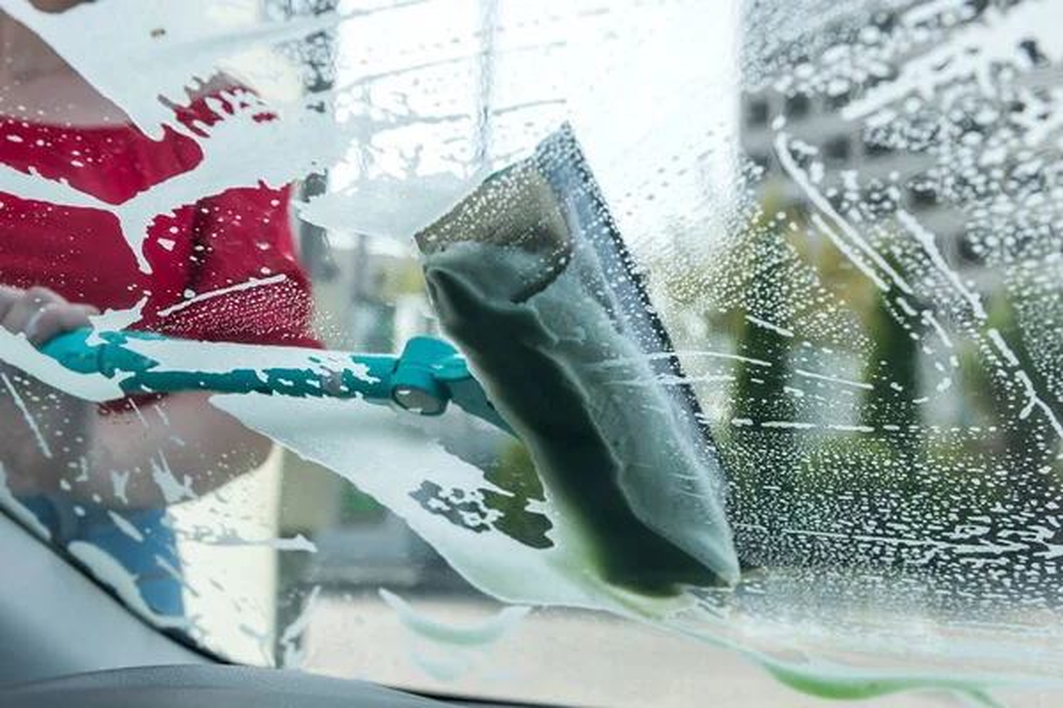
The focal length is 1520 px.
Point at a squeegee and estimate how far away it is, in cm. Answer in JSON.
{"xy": [516, 370], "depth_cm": 73.5}
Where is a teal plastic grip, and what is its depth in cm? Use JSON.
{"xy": [318, 379], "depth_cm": 78.0}
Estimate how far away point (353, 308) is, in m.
0.74
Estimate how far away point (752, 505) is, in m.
0.76
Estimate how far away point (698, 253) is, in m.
0.69
